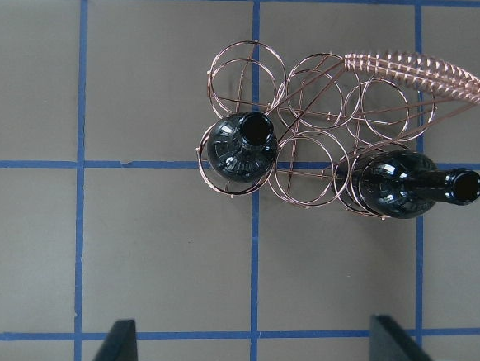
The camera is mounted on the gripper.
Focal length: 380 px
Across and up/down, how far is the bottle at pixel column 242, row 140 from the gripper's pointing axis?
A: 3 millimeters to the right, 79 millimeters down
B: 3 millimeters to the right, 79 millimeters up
B
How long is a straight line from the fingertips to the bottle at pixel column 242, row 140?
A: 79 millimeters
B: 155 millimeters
B
